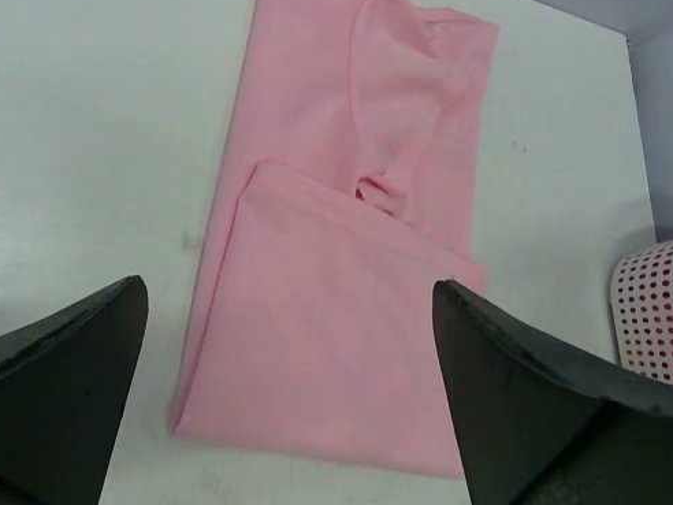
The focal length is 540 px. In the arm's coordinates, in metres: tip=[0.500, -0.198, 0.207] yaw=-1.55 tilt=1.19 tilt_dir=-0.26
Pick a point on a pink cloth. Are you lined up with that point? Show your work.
Pink cloth: at (341, 219)
Where the gripper would land if lowered vertically: (115, 313)
Gap right in the picture: about 0.153 m
Gap up in the picture: about 0.074 m
Picture right, in the arm's axes = (cos(yaw), sin(yaw)) = (cos(-1.55), sin(-1.55)) = (0.021, -1.000)
Picture up, in the arm's axes = (-sin(yaw), cos(yaw)) = (1.000, 0.021)
Move = gap right * picture right + gap up * picture up = 0.153 * (0.021, -1.000) + 0.074 * (1.000, 0.021) = (0.077, -0.151) m
Target = tip + move = (0.500, -0.198) + (0.077, -0.151) = (0.577, -0.349) m
Length of the move = sqrt(0.077^2 + (-0.151)^2) = 0.169 m
Lined up (within 0.02 m)? 0.169 >= 0.02, so no
